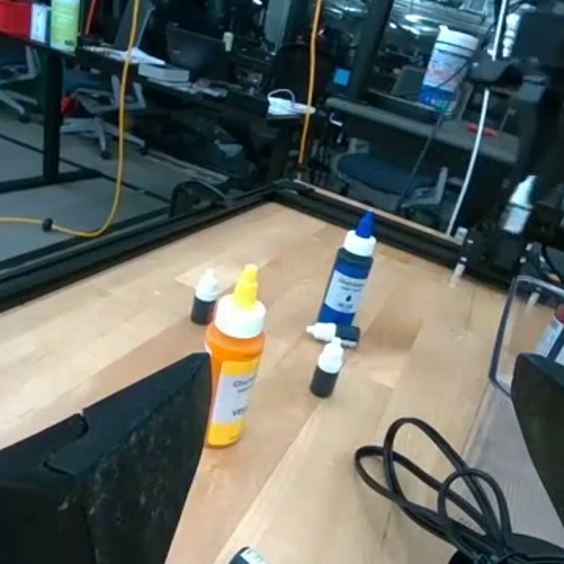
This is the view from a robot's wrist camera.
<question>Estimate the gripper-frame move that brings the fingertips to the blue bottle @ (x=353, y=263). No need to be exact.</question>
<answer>0.03 m to the right, then 0.08 m down, then 0.33 m forward.</answer>
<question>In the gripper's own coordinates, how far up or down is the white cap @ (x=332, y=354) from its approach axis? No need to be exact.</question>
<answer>0.13 m down.</answer>
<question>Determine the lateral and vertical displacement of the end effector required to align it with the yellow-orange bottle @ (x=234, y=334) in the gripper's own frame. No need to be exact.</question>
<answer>0.05 m to the left, then 0.07 m down.</answer>
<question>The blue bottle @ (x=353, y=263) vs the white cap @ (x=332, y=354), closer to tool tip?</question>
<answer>The white cap.</answer>
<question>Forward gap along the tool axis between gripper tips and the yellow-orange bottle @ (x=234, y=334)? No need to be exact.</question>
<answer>0.17 m.</answer>
